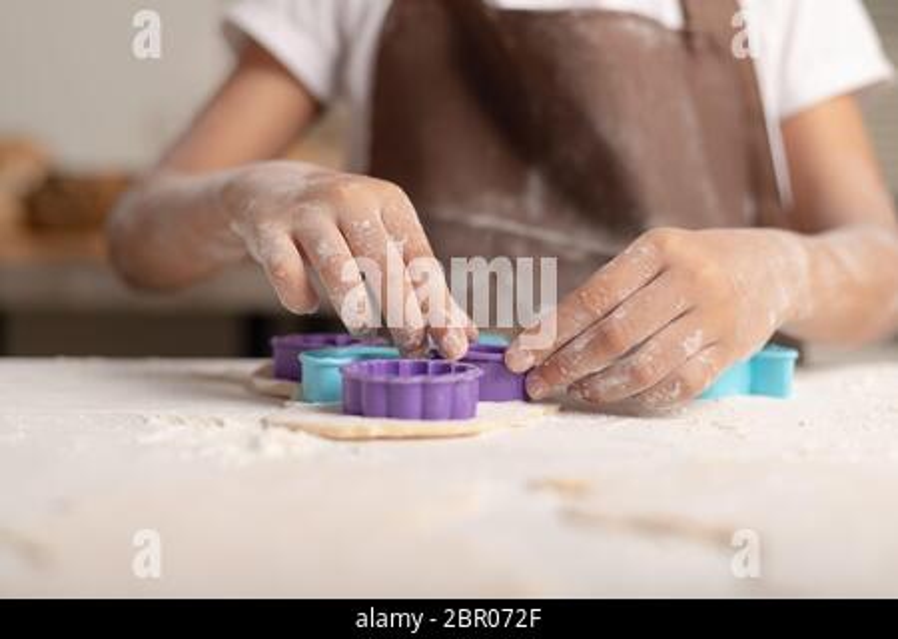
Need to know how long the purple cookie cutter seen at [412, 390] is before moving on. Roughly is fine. 6 centimeters.
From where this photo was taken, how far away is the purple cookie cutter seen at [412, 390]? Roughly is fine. 84 centimeters.
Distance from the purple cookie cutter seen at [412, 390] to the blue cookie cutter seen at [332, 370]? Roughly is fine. 6 centimeters.
